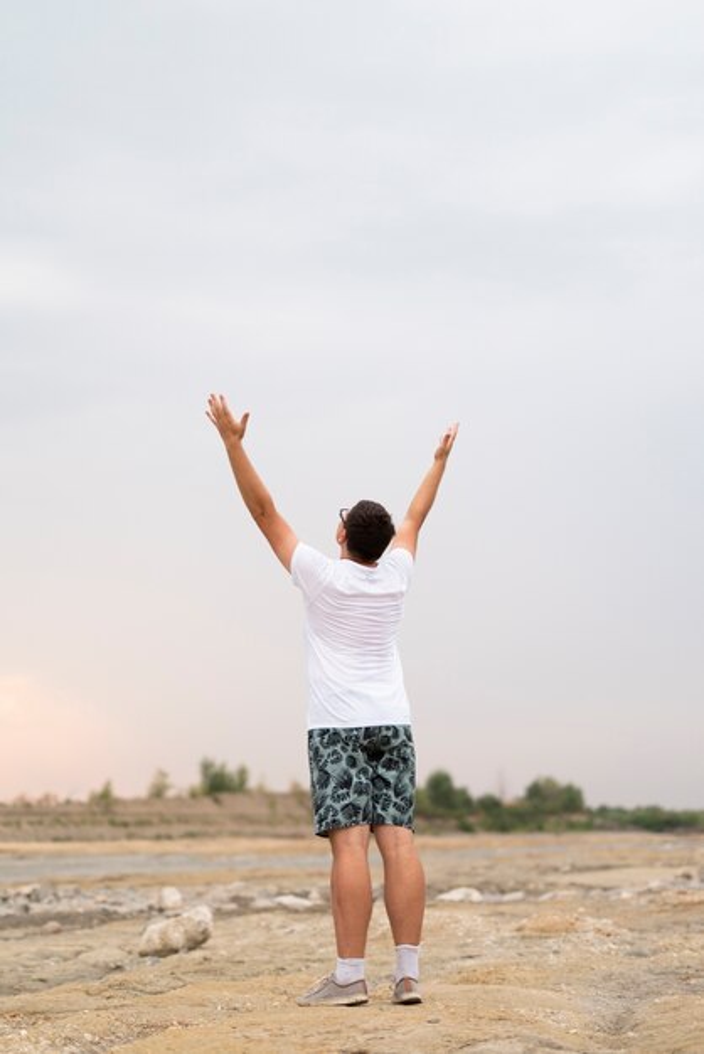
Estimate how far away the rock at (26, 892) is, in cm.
1974.2
